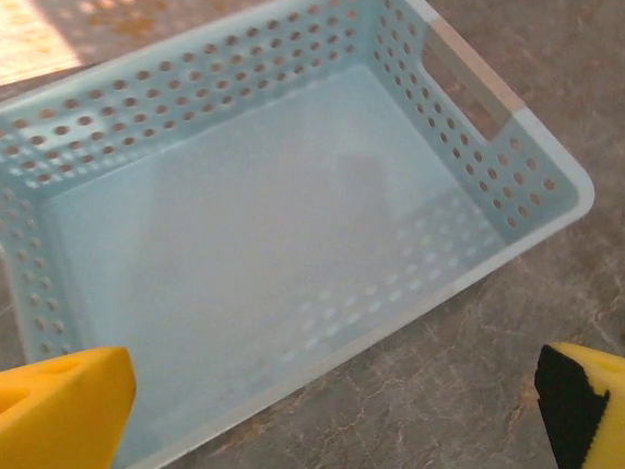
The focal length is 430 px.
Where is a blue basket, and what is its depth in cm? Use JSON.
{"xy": [236, 201], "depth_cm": 30.2}
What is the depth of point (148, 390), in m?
0.250
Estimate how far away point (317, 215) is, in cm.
29.8
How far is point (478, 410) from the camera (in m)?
0.246
